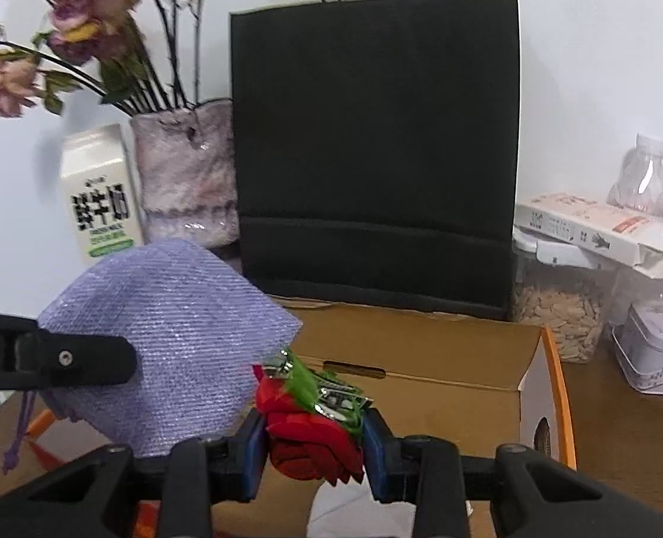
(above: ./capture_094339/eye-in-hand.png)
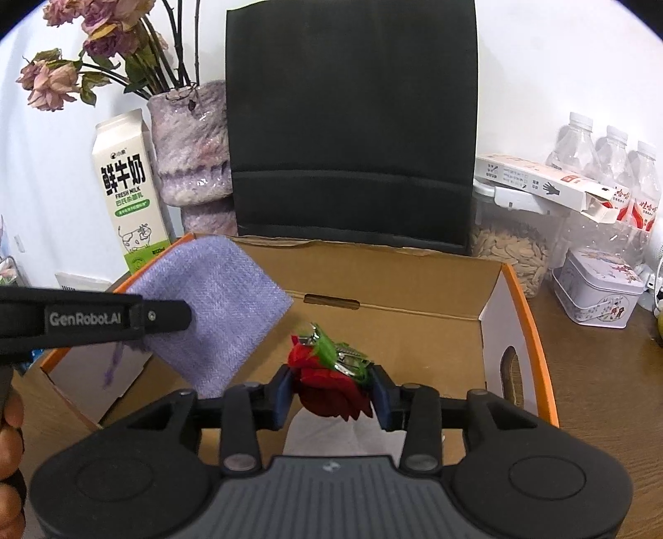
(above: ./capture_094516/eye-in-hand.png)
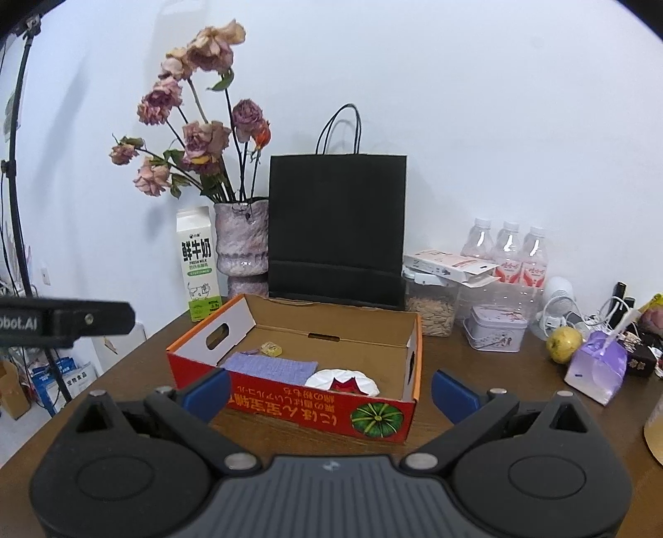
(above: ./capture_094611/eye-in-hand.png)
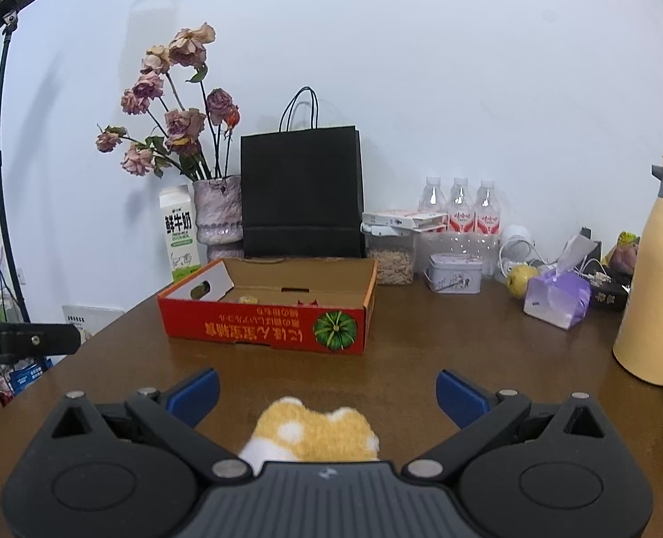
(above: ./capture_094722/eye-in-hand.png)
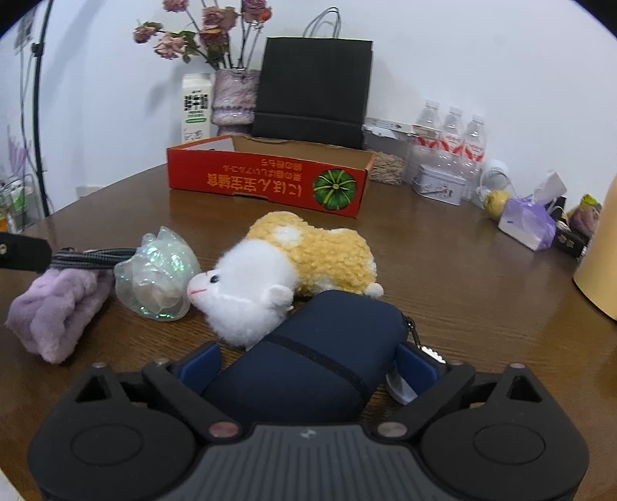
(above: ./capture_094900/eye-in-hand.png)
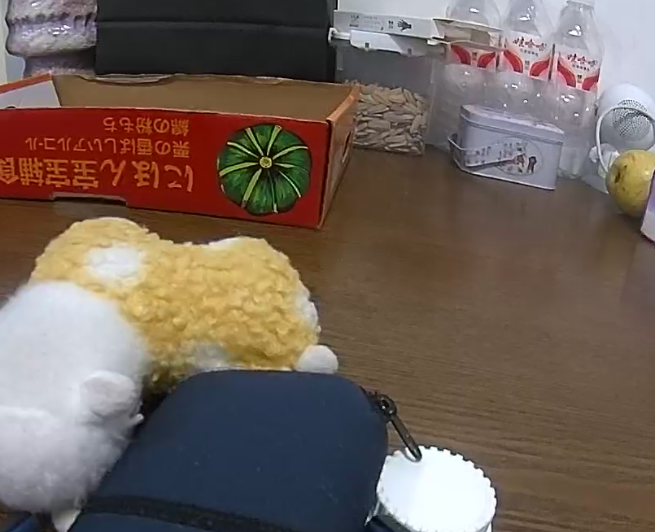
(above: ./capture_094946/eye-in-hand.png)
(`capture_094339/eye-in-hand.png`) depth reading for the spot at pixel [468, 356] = 35 cm
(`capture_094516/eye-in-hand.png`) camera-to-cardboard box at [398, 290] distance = 29 cm
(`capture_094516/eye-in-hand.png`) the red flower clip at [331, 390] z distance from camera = 13 cm
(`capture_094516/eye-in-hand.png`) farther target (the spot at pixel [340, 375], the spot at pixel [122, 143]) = the spot at pixel [122, 143]
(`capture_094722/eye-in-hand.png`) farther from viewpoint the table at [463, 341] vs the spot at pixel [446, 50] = the spot at pixel [446, 50]
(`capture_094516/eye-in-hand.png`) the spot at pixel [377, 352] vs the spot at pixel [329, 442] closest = the spot at pixel [329, 442]
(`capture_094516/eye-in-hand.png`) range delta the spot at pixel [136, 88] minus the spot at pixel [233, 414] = 18 cm
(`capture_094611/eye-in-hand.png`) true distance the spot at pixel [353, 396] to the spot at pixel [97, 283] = 111 cm
